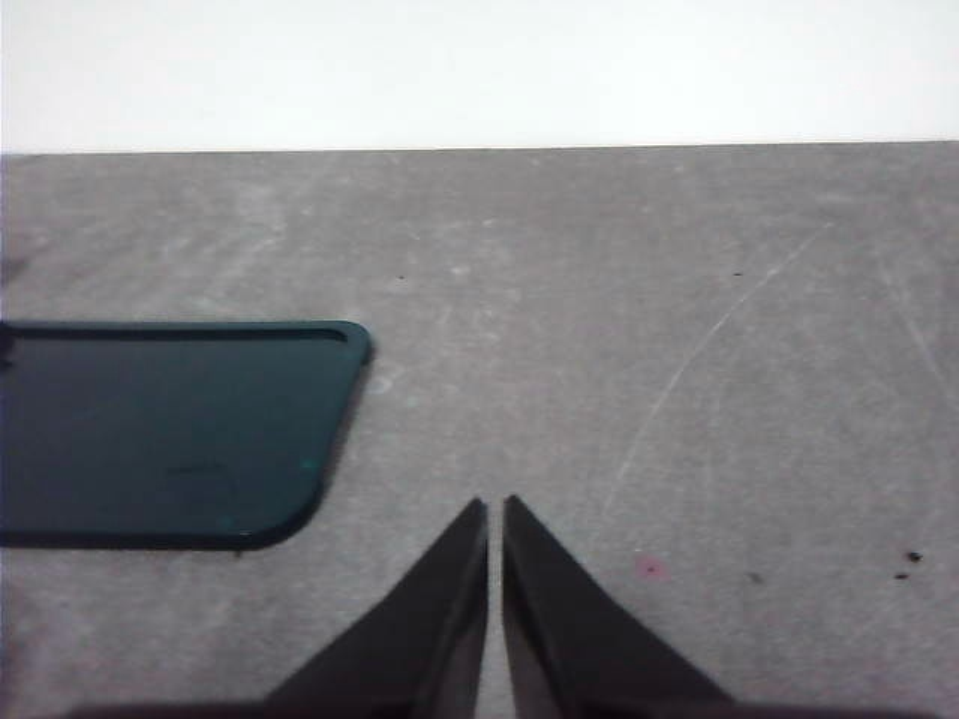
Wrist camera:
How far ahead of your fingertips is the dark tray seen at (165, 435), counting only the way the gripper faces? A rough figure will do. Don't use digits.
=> eighteen centimetres
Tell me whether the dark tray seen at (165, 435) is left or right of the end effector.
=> left
